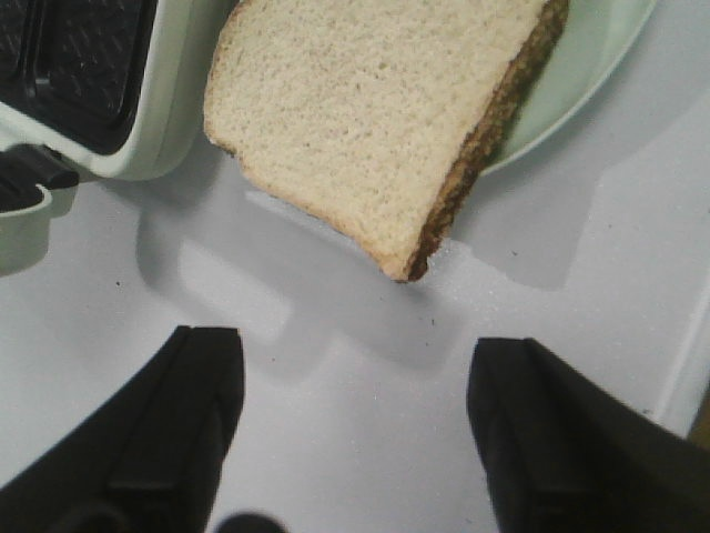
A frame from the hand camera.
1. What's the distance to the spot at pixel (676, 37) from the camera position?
6.5in
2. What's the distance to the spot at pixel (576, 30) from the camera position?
7.0in
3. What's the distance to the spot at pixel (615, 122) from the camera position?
6.9in
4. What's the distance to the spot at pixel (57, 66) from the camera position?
11.7in
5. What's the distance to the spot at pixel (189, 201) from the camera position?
12.3in
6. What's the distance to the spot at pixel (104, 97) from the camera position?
10.3in
